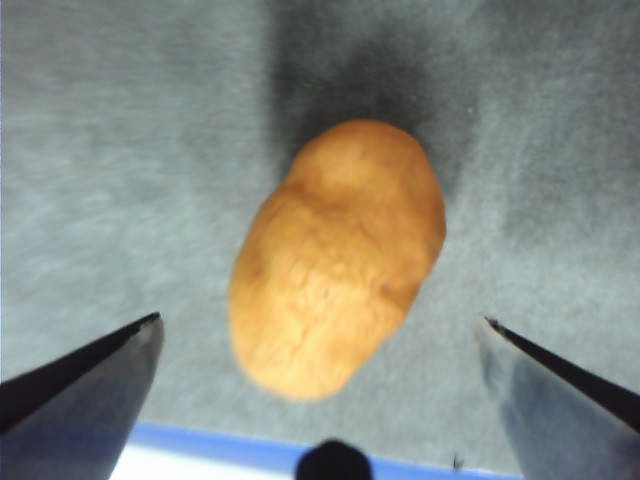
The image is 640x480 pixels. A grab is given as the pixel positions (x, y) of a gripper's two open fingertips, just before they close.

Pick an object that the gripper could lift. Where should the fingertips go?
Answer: [[242, 180], [430, 317]]

